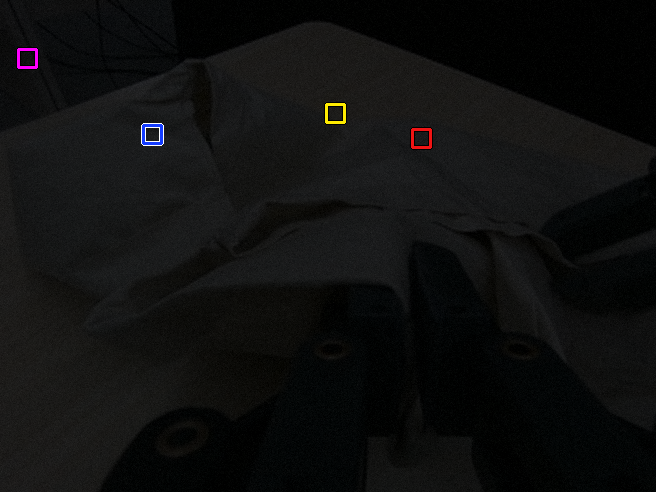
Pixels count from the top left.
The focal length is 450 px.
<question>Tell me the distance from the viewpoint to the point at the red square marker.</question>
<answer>23.9 cm.</answer>
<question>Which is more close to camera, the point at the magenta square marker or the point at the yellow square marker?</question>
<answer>The point at the yellow square marker is closest.</answer>
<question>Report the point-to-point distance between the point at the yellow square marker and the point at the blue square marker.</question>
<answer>Best guess: 18.1 cm.</answer>
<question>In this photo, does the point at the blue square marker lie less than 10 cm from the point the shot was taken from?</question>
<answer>no</answer>
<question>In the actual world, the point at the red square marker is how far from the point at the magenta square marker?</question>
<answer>roughly 152.2 cm</answer>
